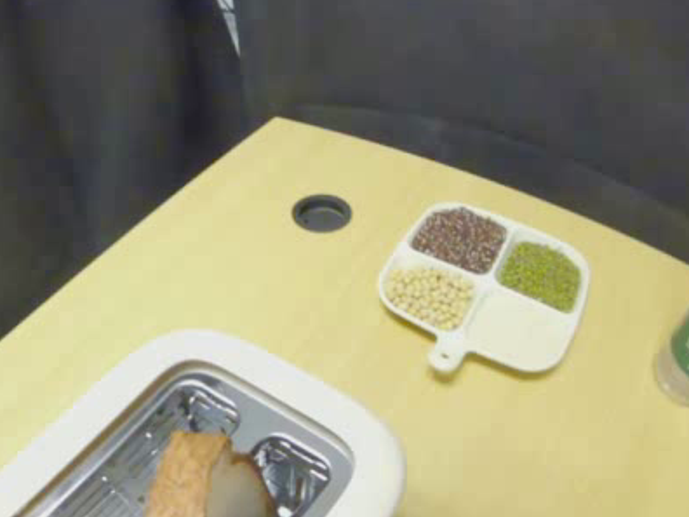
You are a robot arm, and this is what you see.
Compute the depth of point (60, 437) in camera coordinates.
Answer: Roughly 18.3 centimetres.
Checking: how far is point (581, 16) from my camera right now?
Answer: Its depth is about 51.3 centimetres.
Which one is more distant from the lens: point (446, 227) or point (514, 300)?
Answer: Point (446, 227) sits farther back.
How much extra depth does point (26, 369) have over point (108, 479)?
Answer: It's 22.6 centimetres farther away.
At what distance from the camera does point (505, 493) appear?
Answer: 34.2 centimetres from the camera.
